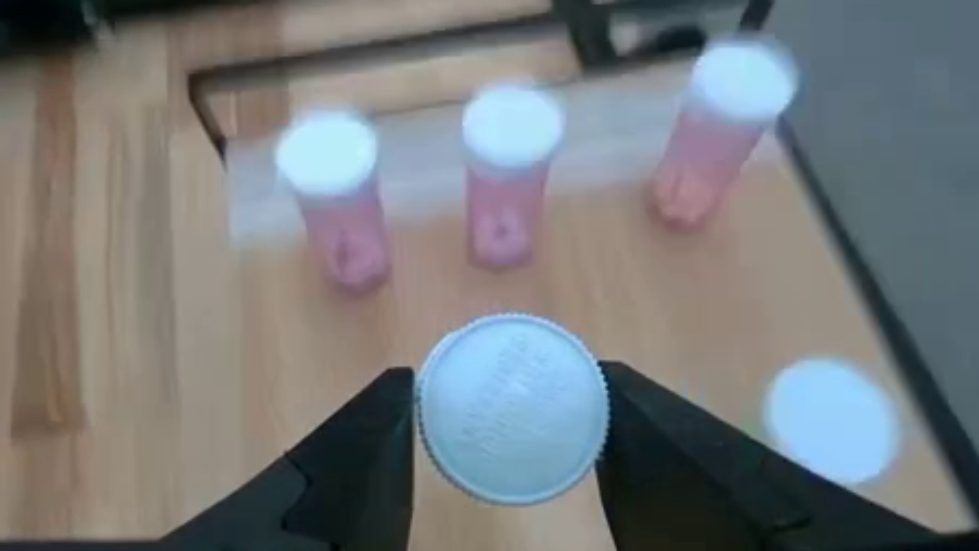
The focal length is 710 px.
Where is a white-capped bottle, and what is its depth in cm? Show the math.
Position in the image: (513, 411)
Opposite edges: (415, 408), (608, 408)
Apparent size = 608 - 415 = 193 px
Actual size ≈ 2.5 cm
Depth = focal length × actual size / apparent size = 710 × 2.5 / 193 = 9.2 cm
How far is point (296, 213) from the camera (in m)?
0.244
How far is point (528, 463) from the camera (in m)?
0.092
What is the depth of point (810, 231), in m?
0.236
